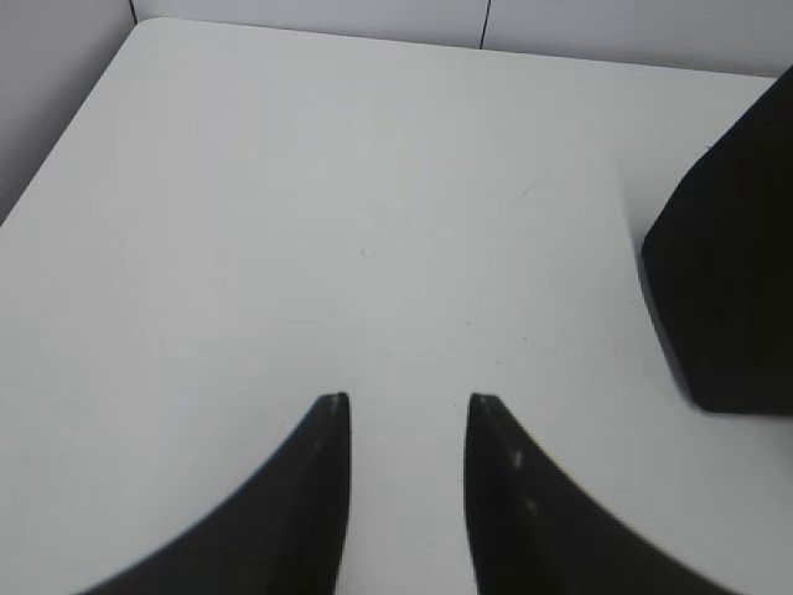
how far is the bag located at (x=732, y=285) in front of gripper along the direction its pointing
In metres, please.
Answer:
0.233 m
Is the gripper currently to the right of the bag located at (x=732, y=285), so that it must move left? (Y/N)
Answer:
N
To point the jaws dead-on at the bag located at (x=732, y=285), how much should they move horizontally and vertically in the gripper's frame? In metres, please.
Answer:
0.190 m to the right and 0.055 m down
